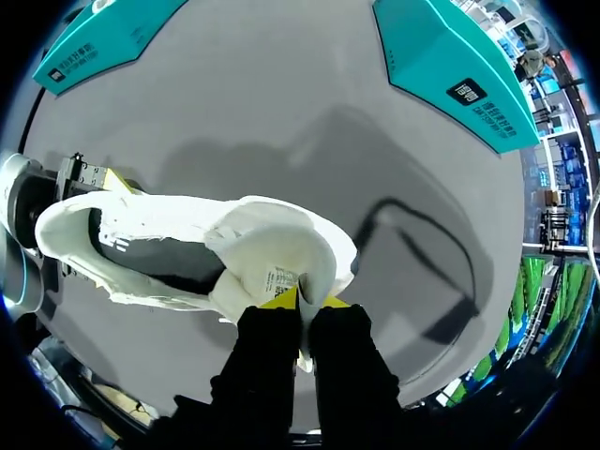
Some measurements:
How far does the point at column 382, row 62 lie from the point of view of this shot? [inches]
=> 9.0 in
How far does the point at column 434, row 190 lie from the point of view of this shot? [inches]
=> 9.3 in
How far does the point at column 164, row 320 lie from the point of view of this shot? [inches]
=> 6.7 in
